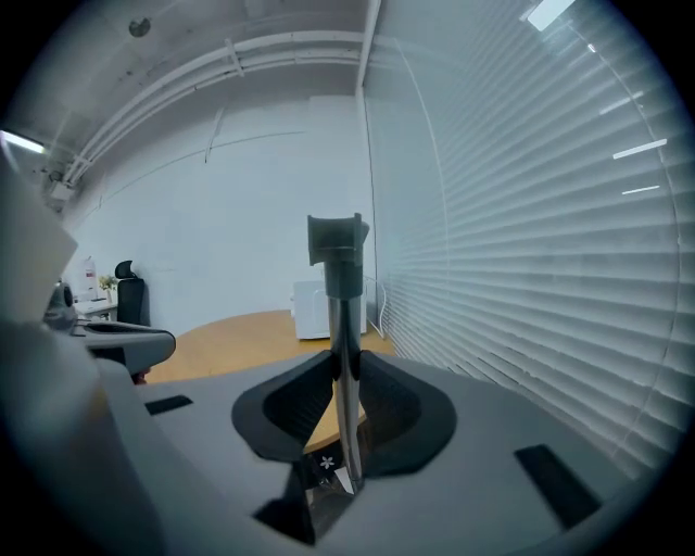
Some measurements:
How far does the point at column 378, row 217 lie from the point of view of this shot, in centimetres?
75.6 cm

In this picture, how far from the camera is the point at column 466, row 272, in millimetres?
259 mm

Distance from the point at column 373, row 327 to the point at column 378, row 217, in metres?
0.529 m

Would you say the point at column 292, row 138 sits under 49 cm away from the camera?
no

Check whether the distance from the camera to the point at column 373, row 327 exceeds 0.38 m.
yes

